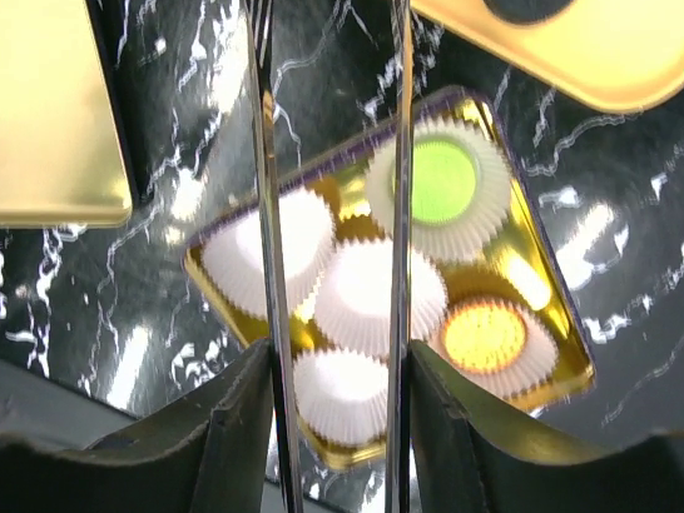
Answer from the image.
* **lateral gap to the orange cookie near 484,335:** 3.4 inches right
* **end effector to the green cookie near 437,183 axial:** 5.1 inches
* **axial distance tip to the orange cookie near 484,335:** 3.3 inches
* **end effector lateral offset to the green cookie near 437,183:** 2.0 inches right
